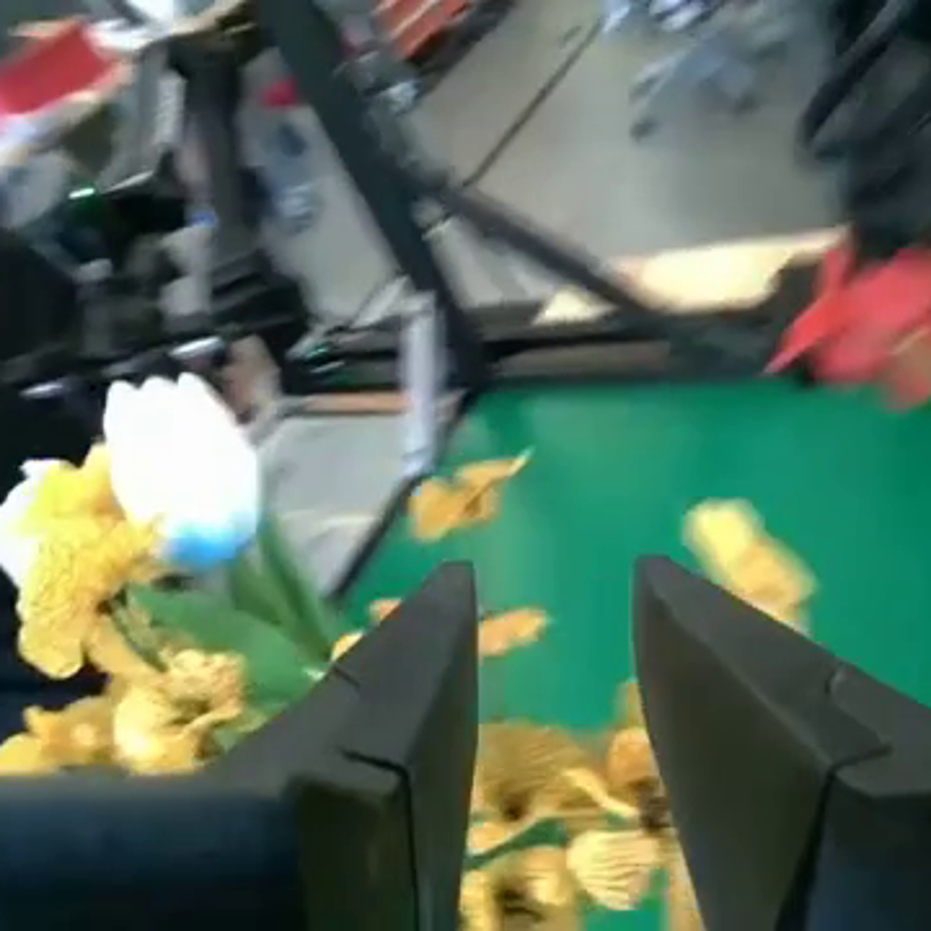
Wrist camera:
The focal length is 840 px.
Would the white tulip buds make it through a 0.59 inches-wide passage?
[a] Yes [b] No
b
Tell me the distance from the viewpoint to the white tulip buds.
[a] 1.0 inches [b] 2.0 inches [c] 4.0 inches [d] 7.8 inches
d
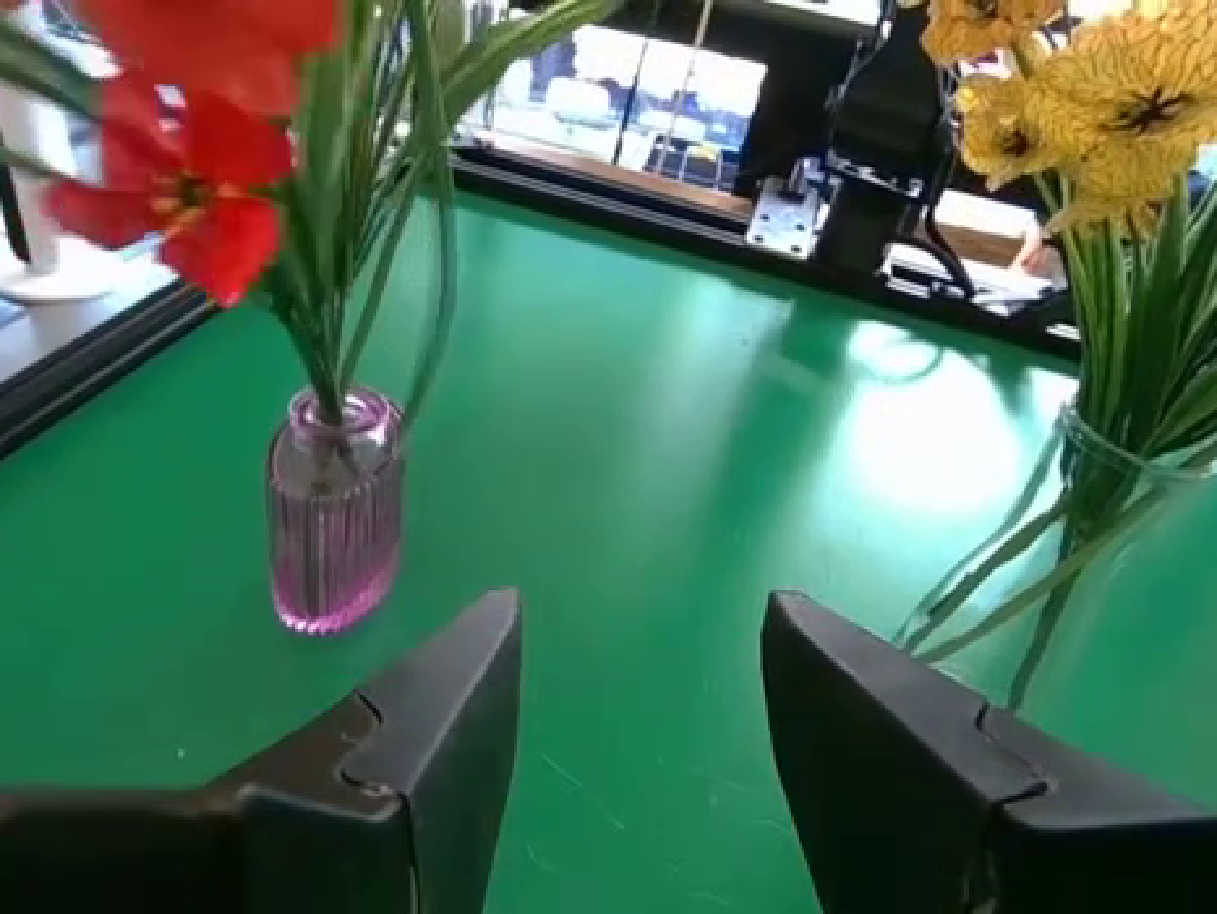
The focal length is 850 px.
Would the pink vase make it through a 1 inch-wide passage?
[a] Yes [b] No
b
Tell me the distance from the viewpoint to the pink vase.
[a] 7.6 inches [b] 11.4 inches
b
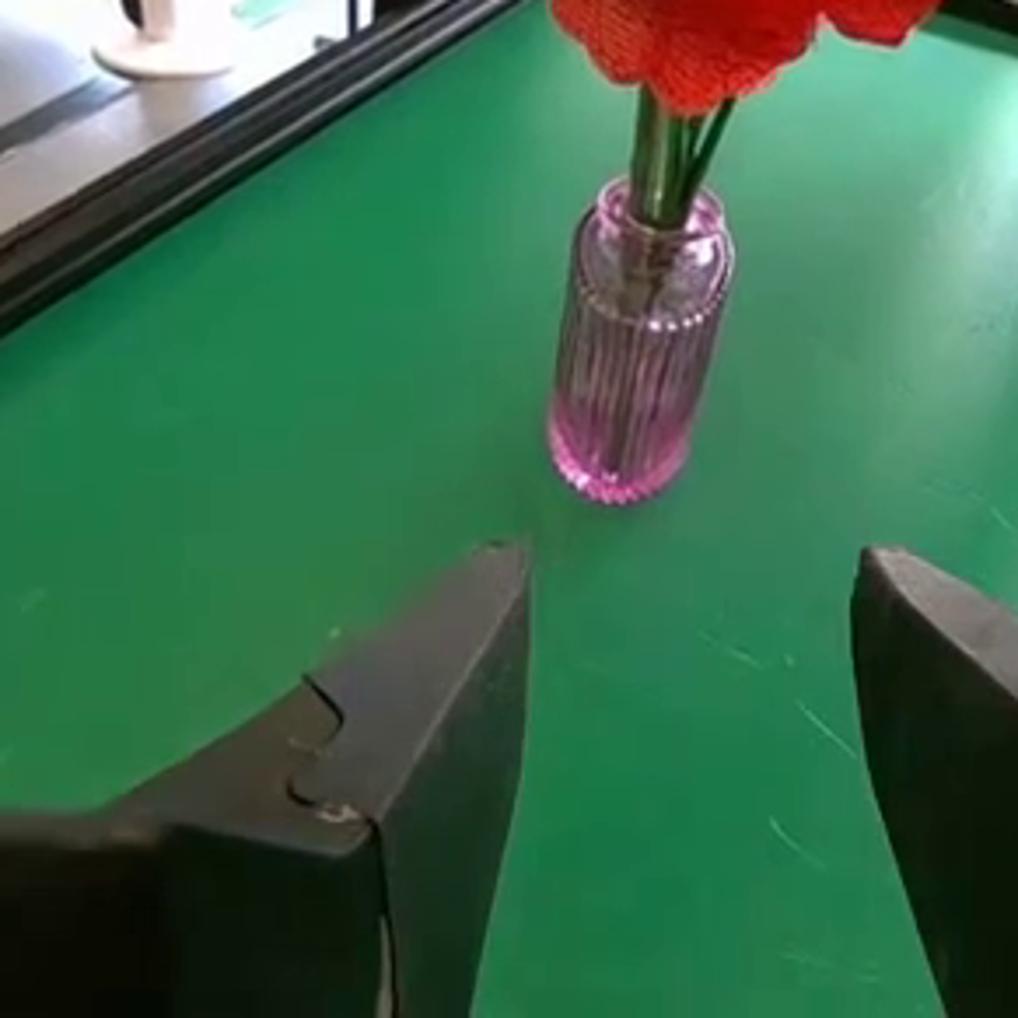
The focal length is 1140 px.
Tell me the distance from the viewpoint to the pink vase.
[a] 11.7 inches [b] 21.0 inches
a
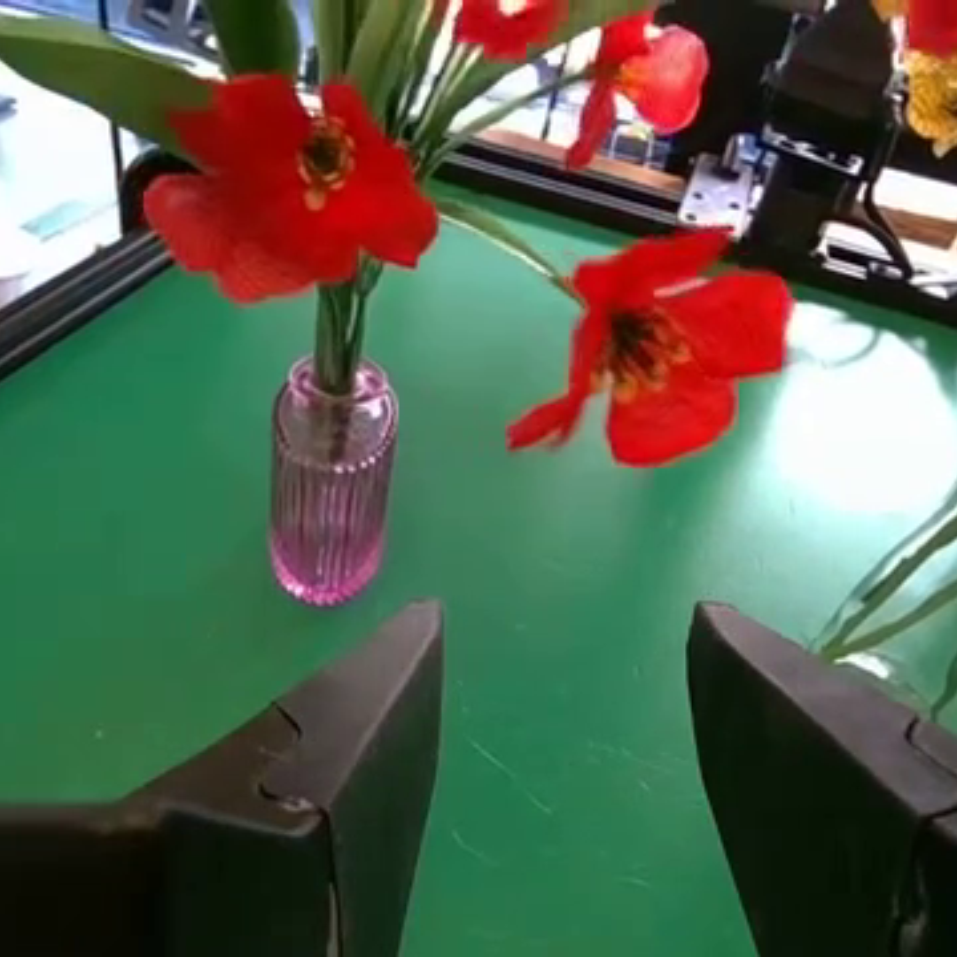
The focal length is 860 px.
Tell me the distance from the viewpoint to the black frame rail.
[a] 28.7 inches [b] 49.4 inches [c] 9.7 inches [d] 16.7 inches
d
